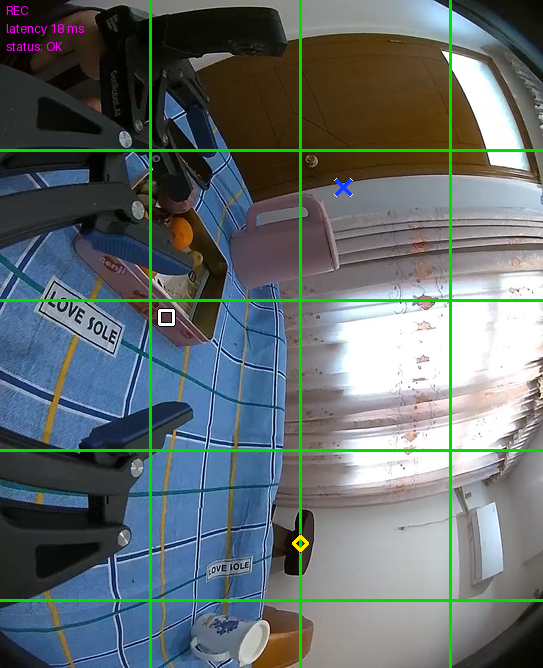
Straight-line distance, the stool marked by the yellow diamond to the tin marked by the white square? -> 198.9 centimetres
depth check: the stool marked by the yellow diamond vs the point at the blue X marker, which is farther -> It's the stool marked by the yellow diamond.
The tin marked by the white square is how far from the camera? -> 27.1 centimetres or so.
